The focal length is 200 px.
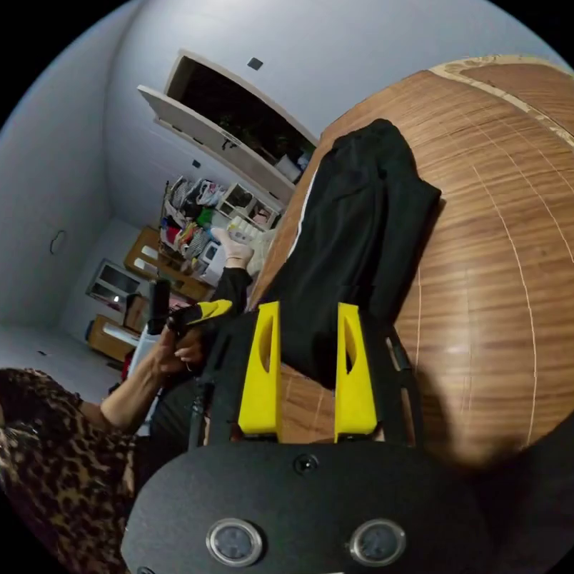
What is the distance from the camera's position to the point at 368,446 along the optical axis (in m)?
0.041

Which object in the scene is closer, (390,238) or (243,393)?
(243,393)

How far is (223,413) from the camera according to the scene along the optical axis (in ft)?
0.199

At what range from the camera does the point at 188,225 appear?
2.460 m

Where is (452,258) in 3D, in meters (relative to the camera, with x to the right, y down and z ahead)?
(0.191, -0.041, 0.185)

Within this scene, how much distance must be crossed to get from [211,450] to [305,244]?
0.378 meters

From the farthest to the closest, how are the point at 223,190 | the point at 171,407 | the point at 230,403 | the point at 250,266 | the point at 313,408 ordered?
the point at 223,190, the point at 250,266, the point at 171,407, the point at 313,408, the point at 230,403

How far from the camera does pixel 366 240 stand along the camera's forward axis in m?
0.260

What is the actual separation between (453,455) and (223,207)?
2.758 meters

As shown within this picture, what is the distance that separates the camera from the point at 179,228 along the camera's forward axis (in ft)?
8.903

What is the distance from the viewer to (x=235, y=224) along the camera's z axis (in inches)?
94.36

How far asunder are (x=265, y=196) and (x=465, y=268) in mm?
2669

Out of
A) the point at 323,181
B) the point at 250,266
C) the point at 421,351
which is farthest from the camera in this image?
the point at 250,266

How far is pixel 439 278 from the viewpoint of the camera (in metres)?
0.190

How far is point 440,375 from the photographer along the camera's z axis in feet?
0.463

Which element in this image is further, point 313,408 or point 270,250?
point 270,250

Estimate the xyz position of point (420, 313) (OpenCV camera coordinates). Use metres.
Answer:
(0.148, 0.026, 0.190)

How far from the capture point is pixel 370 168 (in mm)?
344

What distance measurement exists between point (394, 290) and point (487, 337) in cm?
11.5

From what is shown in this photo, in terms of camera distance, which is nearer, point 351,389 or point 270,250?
point 351,389

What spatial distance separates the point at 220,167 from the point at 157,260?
9.046 feet

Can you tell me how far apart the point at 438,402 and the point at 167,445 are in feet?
1.511

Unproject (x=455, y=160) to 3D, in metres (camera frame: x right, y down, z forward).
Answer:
(0.278, -0.234, 0.232)
